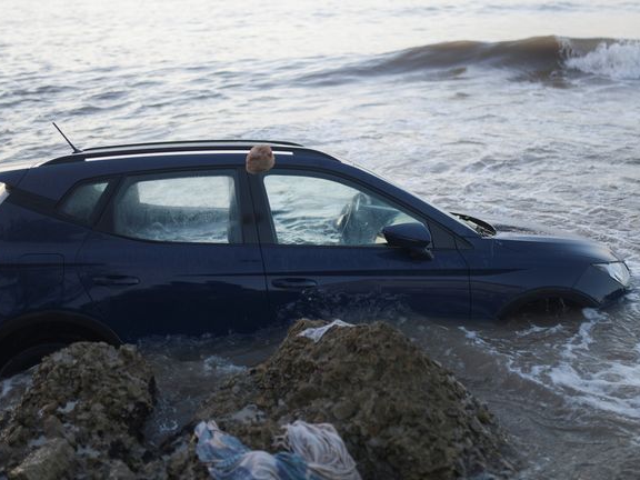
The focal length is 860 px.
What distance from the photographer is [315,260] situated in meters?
5.51

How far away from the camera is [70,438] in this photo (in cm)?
415

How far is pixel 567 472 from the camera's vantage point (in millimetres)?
4472

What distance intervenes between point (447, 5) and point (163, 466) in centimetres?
3309

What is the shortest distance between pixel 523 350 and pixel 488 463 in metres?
1.71

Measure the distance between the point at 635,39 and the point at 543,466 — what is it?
20.7 metres

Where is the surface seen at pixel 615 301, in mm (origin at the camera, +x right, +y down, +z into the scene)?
(2135, 446, 6234)

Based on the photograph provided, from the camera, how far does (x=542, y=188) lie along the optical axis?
10950 millimetres

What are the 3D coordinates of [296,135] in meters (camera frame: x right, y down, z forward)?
(-0.40, -1.78, 14.63)

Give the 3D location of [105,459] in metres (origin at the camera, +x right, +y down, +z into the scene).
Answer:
(-1.02, 1.04, 4.09)

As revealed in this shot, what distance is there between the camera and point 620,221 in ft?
31.1

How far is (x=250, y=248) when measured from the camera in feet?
18.0

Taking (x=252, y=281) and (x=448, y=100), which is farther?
(x=448, y=100)

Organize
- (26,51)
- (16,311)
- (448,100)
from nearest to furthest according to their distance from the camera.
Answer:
(16,311) → (448,100) → (26,51)

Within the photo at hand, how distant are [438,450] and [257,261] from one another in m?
1.93

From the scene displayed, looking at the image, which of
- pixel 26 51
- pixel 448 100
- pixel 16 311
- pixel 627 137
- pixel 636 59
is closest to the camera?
pixel 16 311

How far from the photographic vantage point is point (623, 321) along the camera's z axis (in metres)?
6.30

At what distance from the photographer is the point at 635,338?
612 cm

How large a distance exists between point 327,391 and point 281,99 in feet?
47.7

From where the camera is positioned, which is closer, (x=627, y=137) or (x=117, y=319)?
(x=117, y=319)

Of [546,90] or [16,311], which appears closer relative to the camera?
[16,311]

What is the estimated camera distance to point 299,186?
18.4 ft

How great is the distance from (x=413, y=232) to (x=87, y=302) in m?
2.06
